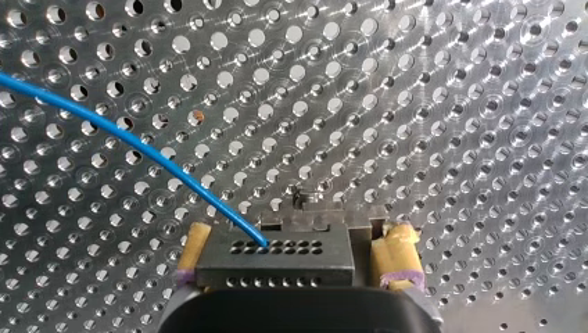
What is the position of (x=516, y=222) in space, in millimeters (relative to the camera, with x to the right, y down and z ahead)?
(148, 30, 281)

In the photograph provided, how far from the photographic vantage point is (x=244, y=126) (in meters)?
0.243

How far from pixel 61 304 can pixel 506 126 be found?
31.1 cm

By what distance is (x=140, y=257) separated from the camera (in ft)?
0.899

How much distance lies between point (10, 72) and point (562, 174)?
33.1 centimetres

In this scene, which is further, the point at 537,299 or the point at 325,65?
the point at 537,299

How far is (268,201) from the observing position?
263 millimetres

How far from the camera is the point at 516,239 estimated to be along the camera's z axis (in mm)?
286

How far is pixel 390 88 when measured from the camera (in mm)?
240

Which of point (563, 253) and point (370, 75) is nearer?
point (370, 75)

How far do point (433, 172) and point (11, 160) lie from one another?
25.2cm

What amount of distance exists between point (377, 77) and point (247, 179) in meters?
0.098

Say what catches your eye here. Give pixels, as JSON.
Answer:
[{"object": "connector", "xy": [278, 262]}]

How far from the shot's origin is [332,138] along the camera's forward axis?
0.251 m

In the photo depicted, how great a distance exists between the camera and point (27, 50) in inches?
8.68

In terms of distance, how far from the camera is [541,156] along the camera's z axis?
0.861 ft

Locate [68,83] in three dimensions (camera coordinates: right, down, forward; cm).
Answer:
(-12.4, -5.1, 22.9)

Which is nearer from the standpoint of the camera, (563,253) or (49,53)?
(49,53)
